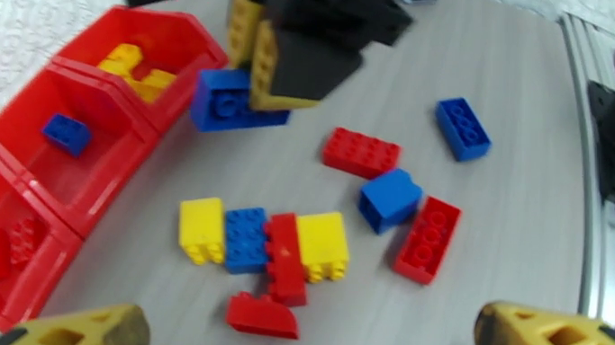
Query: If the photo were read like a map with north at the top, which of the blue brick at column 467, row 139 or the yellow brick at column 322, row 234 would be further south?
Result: the yellow brick
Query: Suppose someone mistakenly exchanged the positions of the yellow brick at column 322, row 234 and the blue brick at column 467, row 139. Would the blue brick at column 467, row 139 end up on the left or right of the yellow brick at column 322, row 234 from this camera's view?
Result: left
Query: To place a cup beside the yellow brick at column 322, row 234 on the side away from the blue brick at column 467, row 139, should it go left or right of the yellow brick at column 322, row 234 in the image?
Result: left
